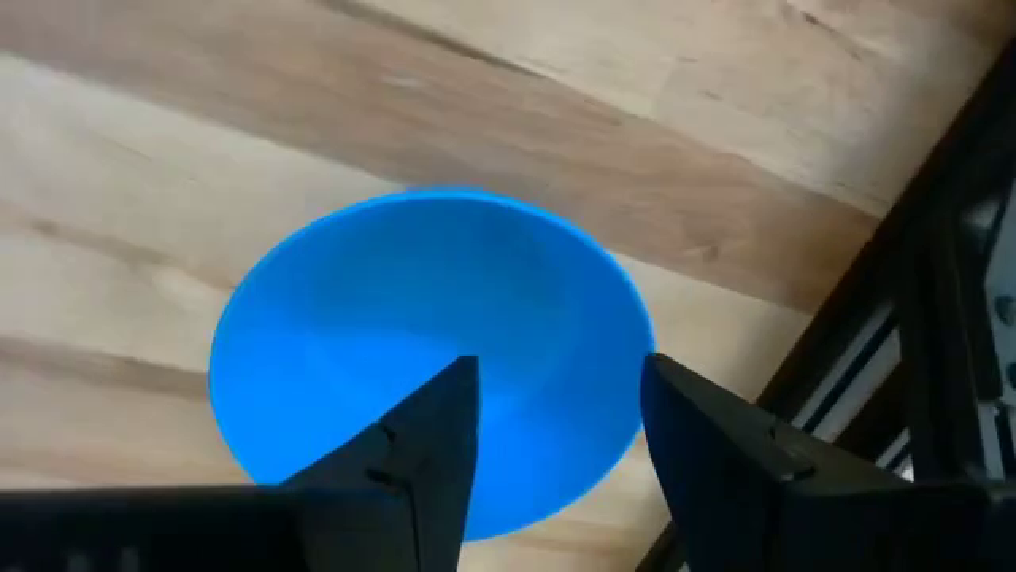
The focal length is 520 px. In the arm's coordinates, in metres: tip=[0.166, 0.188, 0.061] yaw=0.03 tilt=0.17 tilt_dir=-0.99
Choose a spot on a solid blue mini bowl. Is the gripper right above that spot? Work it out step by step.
Solid blue mini bowl: at (438, 275)
Spot straight below the gripper: (531, 245)
Error right in the picture ≈ -0.030 m
Error up in the picture ≈ -0.011 m
Picture right, in the arm's axes = (cos(yaw), sin(yaw)) = (cos(0.03), sin(0.03)) = (1.000, 0.030)
Picture up, in the arm's axes = (-sin(yaw), cos(yaw)) = (-0.030, 1.000)
Move = error right × picture right + error up × picture up = -0.030 × (1.000, 0.030) + (-0.011) × (-0.030, 1.000) = (-0.030, -0.012) m
Target = tip + move = (0.166, 0.188) + (-0.030, -0.012) = (0.136, 0.176) m
Distance to move = √((-0.030)² + (-0.012)²) = 0.032 m
Lined up (within 0.02 m)? 0.032 ≥ 0.02, so no
